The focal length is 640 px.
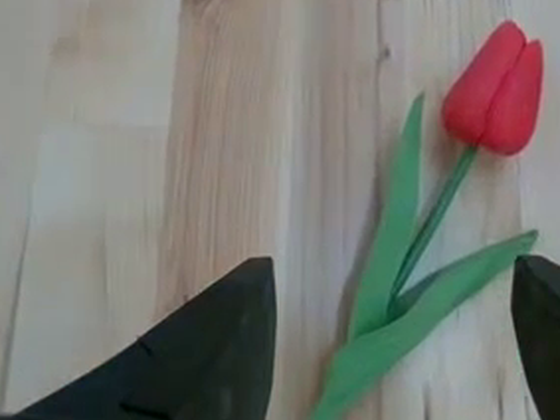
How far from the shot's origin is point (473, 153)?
23.3 centimetres

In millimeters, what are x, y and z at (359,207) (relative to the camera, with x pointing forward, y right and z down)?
(231, 29, -1)

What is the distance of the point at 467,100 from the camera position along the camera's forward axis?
214 mm

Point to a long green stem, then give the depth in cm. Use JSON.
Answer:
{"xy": [438, 212], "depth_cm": 22.8}

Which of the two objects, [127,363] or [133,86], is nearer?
[127,363]

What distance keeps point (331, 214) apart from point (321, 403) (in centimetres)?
6.4

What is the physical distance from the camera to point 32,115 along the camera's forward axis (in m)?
0.231

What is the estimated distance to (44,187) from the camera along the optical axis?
0.226 metres

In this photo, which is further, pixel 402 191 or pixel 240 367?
pixel 402 191

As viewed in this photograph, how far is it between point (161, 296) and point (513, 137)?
5.23 inches

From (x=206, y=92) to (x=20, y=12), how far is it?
7.4 cm

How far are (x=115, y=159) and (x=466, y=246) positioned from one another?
130 millimetres

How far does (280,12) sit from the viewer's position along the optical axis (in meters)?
0.245

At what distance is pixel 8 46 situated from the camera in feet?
0.773

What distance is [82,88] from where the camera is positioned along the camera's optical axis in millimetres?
234

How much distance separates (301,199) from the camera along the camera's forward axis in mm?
231

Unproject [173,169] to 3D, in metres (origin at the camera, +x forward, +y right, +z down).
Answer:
(0.230, -0.037, -0.015)

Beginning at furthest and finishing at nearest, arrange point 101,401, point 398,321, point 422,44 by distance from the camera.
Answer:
point 422,44 > point 398,321 > point 101,401
